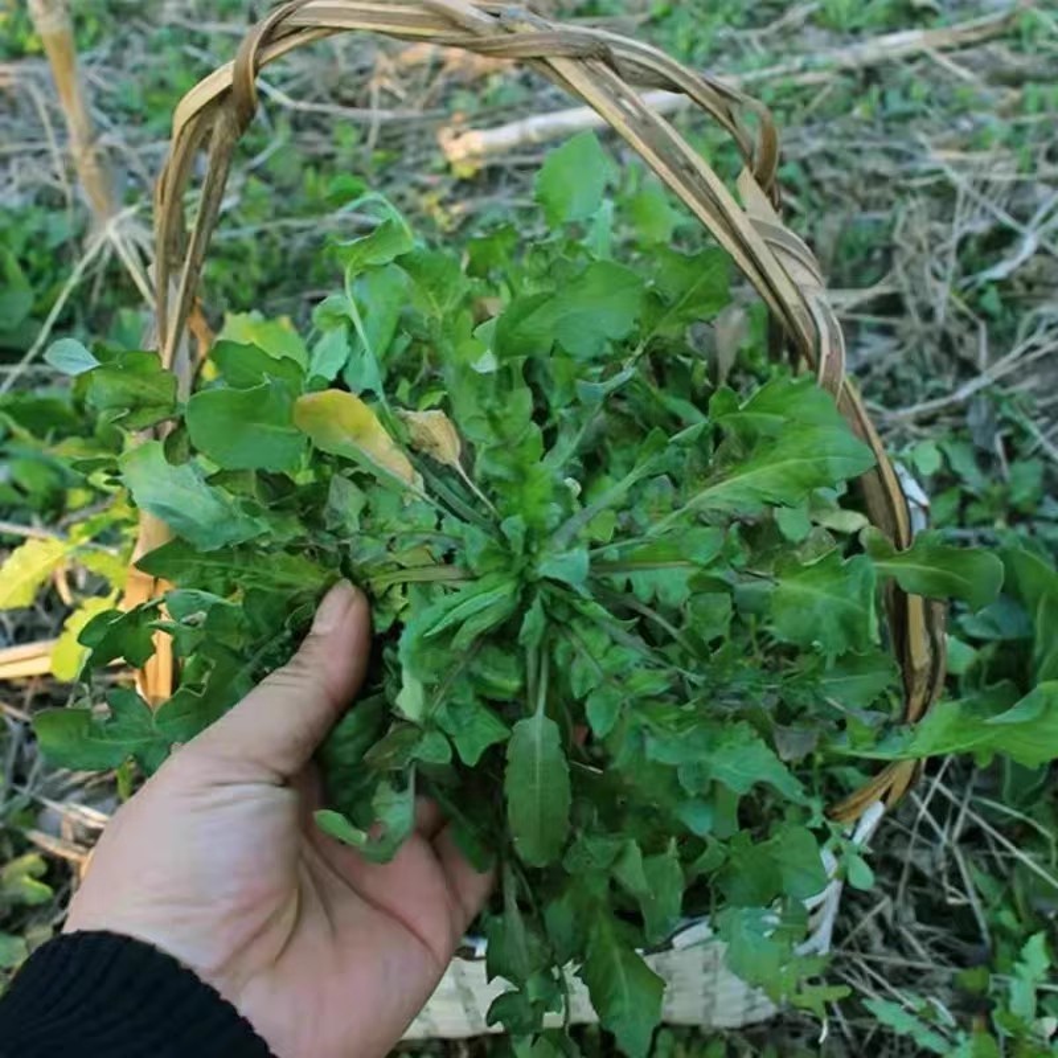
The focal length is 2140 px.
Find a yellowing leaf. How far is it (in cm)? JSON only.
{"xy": [351, 431], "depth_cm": 79.3}
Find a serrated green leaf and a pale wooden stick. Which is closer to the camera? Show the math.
Serrated green leaf: at (537, 790), depth ≈ 78.2 cm
Pale wooden stick: at (778, 72), depth ≈ 138.7 cm
Comparison: 78.2 < 138.7
Closer: serrated green leaf
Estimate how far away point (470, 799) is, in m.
0.852
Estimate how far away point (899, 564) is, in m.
0.823
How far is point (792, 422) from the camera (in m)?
0.799
